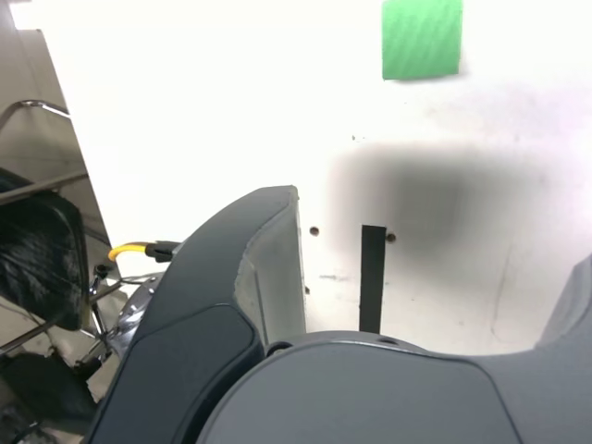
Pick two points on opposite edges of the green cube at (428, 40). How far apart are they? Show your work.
Actual size ≈ 4.1 cm
Endpoints: (381, 40), (461, 40)
Size in the image = 461 − 381 = 80 px
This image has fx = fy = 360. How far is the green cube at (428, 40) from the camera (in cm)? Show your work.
Distance = focal length × actual size / size in the image = 360 × 4.1 / 80 = 18.4 cm
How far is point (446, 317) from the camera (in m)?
0.314
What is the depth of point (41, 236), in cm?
95.5
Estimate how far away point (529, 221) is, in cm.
25.5
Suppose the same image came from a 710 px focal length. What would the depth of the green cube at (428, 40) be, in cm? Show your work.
Distance = focal length × actual size / size in the image = 710 × 4.1 / 80 = 36.4 cm
